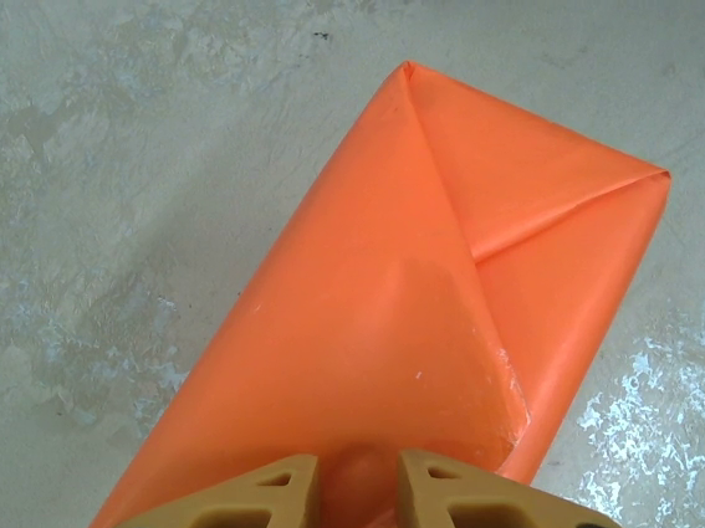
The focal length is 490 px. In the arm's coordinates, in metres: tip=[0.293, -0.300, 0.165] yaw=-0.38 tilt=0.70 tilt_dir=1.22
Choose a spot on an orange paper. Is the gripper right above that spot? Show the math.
Orange paper: at (434, 298)
Where the gripper would land: (357, 471)
Offset right in the picture ~ 0.015 m
Offset up in the picture ~ 0.033 m
Picture right, in the arm's axes = (cos(yaw), sin(yaw)) = (cos(-0.38), sin(-0.38)) = (0.929, -0.371)
Picture up, in the arm's axes = (-sin(yaw), cos(yaw)) = (0.371, 0.929)
Move = offset right * picture right + offset up * picture up = 0.015 * (0.929, -0.371) + 0.033 * (0.371, 0.929) = (0.026, 0.025) m
New position = tip + move = (0.293, -0.300) + (0.026, 0.025) = (0.319, -0.275) m
Distance to move = sqrt(0.026**2 + 0.025**2) = 0.036 m
Lined up (within 0.02 m)? 0.036 >= 0.02, so no
